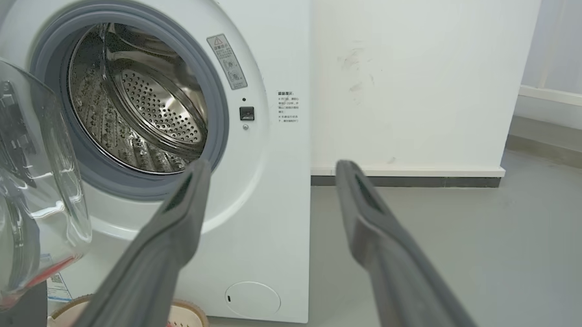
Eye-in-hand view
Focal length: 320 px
Can you tell me whether the surface at (118, 231) or the surface at (324, 72) is closer to the camera? Use a full sentence. Of the surface at (118, 231) and the surface at (324, 72), the camera is closer to the surface at (118, 231).
Work out how far the surface at (432, 148) is from the camera's viewpoint. Use a full sentence. Looking through the camera, the surface at (432, 148) is about 1.129 m away.
Any idea how far the surface at (324, 72) is from the surface at (432, 148)? Use a full sentence. Taking depth into account, the surface at (324, 72) and the surface at (432, 148) are 0.460 m apart.
What distance is the surface at (300, 206) from the camera at? Use a full sentence. The camera sees the surface at (300, 206) at a depth of 0.540 m.
